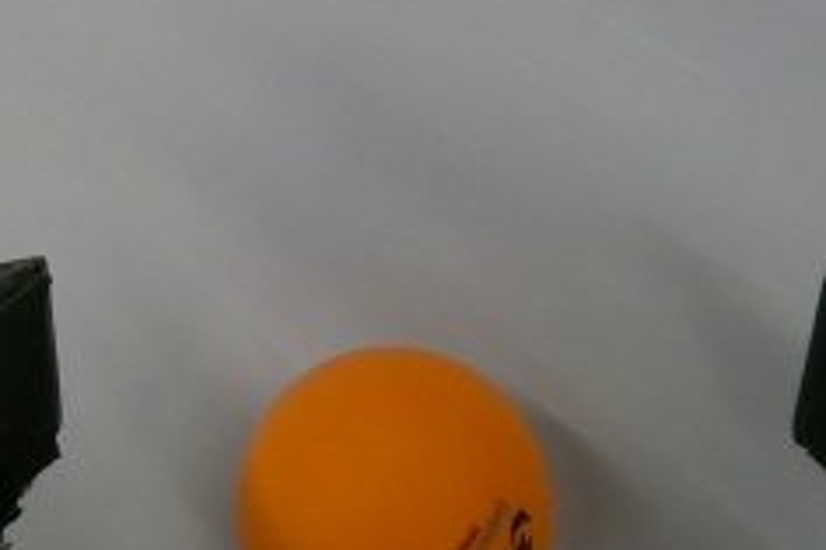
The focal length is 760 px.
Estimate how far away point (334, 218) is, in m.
0.138
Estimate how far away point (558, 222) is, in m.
0.136
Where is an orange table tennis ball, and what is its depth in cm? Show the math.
Location: (393, 495)
Edge pixels: (239, 497), (547, 497)
Span in the image = 547 - 239 = 308 px
True span ≈ 3.7 cm
Depth = focal length * true span / span in the image = 760 * 3.7 / 308 = 9.1 cm
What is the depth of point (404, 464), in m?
0.085
